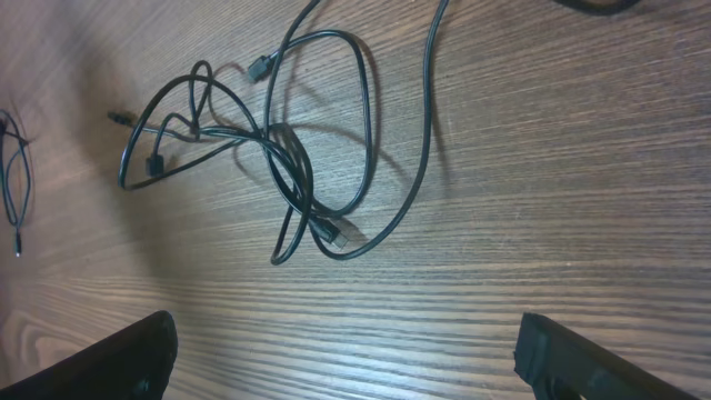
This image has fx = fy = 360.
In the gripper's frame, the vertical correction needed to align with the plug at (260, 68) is 5.1 centimeters up.
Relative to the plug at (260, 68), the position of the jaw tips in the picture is lower.
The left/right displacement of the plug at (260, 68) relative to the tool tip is 6.2 centimeters to the left.
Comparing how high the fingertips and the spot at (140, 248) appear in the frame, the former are lower.
